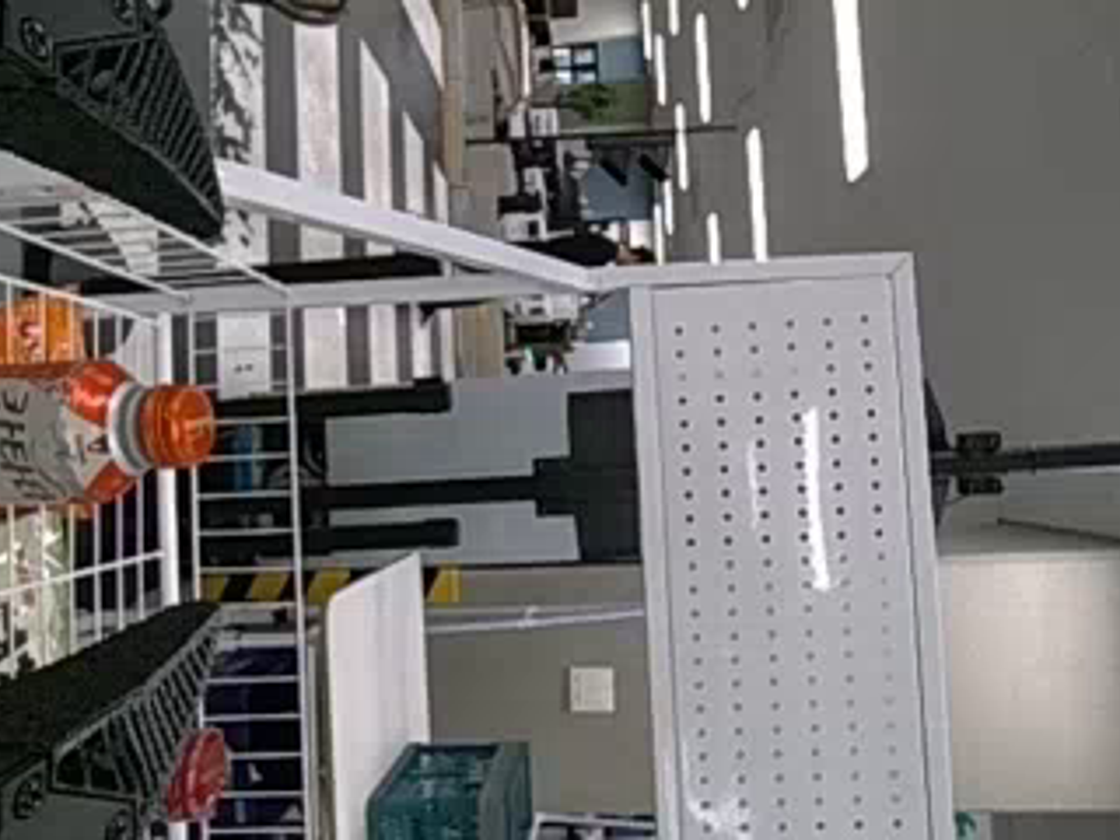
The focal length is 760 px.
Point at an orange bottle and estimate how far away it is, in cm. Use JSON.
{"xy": [15, 432], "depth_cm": 31.7}
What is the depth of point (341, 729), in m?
1.215
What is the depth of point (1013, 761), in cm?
198.0
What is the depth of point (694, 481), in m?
0.513
